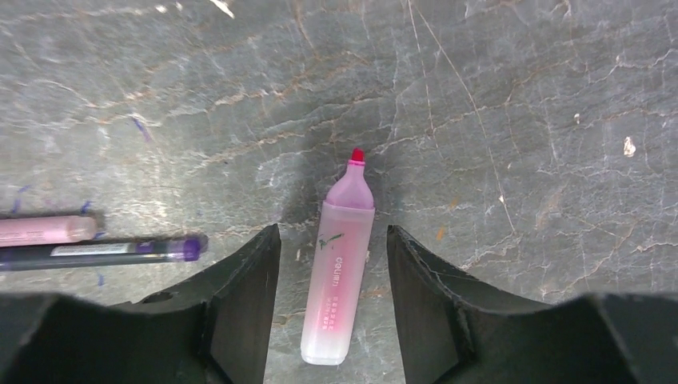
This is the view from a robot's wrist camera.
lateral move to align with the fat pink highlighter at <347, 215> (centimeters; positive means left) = -0.6
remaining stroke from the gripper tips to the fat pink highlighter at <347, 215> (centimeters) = 0.5
